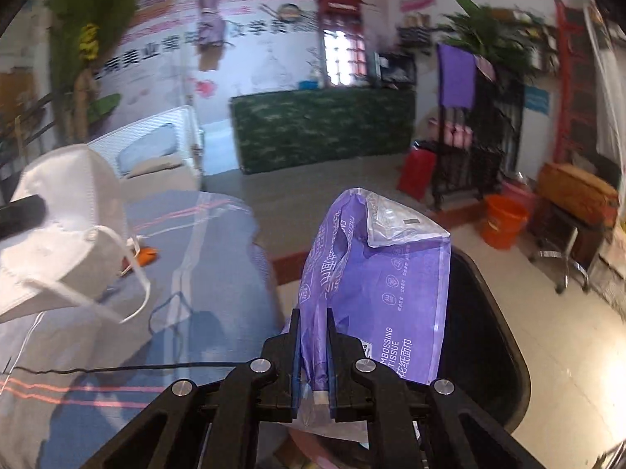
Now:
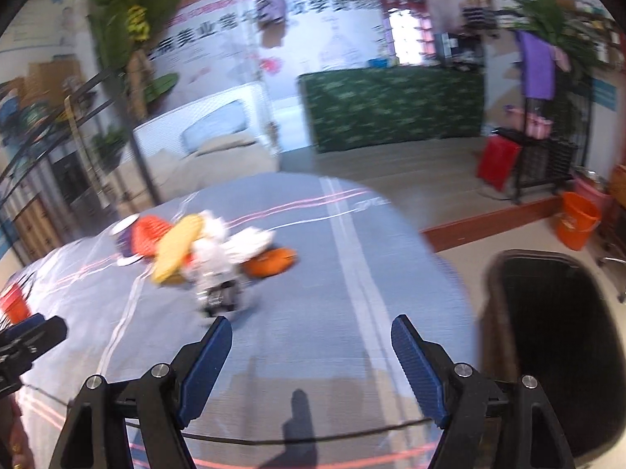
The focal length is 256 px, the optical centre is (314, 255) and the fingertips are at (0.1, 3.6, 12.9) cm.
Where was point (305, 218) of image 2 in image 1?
[177, 225]
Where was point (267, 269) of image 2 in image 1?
[136, 263]
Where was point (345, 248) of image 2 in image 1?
[192, 246]
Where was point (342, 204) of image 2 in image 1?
[205, 212]
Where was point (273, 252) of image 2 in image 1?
[142, 250]
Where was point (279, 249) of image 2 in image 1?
[147, 248]
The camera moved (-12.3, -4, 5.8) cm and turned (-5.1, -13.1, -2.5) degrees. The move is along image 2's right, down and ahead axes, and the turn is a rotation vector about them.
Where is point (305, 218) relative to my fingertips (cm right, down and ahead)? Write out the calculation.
Same point in image 1: (177, 225)
Lens distortion: too large to triangulate
Depth by eye: about 35.5 cm
Right of the camera = (x - centre x) * depth / focal length = (305 - 314) * 35.5 / 256 = -1.2 cm
Down from the camera = (y - centre y) * depth / focal length = (218 - 255) * 35.5 / 256 = -5.1 cm
Offset = (right, down, depth) - fingertips = (-1.2, -5.1, 35.5) - (0.1, 3.6, 12.9) = (-1.3, -8.7, 22.6) cm
Would the fingertips close on that exact spot? no
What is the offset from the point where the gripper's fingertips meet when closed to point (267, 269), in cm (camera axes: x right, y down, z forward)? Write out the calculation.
Same point in image 1: (136, 263)
Lens distortion: too large to triangulate
Depth by eye: about 27.9 cm
Right of the camera = (x - centre x) * depth / focal length = (267 - 314) * 27.9 / 256 = -5.1 cm
Down from the camera = (y - centre y) * depth / focal length = (269 - 255) * 27.9 / 256 = 1.5 cm
Offset = (right, down, depth) - fingertips = (-5.1, 1.5, 27.9) - (0.1, 3.6, 12.9) = (-5.2, -2.1, 15.0) cm
Would the fingertips close on that exact spot? no
